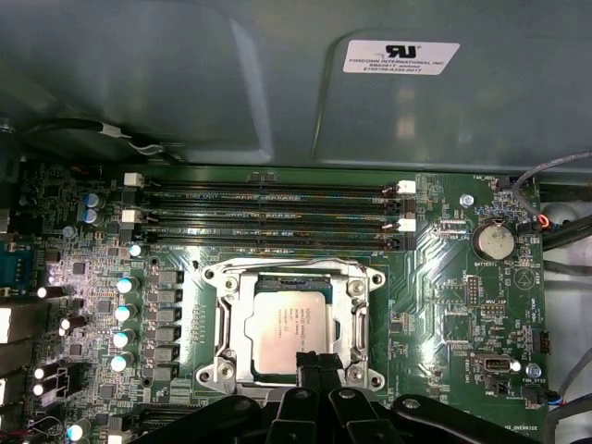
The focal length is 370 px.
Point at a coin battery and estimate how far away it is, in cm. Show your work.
Position in the image: (493, 243)
Edges: (482, 224), (505, 258)
Apparent size = sqrt((505 - 482)^2 + (258 - 224)^2) = 41 px
True size: about 2.3 cm
Distance = focal length * true size / apparent size = 370 * 2.3 / 41 = 20.8 cm
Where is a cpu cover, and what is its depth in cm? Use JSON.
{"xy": [228, 315], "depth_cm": 19.8}
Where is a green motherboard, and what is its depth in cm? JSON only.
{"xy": [444, 305], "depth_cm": 20.5}
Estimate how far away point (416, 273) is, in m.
0.21
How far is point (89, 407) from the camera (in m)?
0.20
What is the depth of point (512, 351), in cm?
20.2
